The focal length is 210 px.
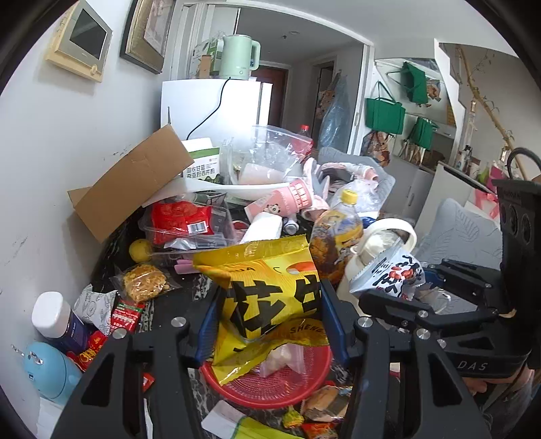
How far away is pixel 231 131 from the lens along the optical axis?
0.865m

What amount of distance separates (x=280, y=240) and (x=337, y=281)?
0.324 m

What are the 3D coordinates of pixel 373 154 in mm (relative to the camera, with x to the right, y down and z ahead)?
(1015, -724, 1753)

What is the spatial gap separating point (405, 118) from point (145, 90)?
2.421m

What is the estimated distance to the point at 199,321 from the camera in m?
0.077

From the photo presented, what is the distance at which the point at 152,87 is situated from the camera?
0.720m

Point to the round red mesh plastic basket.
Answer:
[270,388]

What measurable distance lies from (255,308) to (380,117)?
2.059m

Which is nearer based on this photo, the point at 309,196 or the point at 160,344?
the point at 160,344

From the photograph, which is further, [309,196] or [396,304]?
[309,196]

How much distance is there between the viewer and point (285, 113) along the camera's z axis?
10.906ft

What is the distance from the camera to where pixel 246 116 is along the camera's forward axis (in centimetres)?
85.5

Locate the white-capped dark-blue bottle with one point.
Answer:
(57, 324)

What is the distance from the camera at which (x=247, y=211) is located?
1.806 feet

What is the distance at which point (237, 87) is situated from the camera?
75.9cm

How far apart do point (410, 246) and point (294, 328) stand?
285mm

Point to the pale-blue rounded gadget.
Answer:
[50, 371]

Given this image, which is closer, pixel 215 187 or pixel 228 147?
pixel 215 187

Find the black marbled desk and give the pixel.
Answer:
(176,300)

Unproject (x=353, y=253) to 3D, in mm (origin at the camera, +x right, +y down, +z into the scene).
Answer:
(146, 43, 337)

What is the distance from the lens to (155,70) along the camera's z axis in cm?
62.9
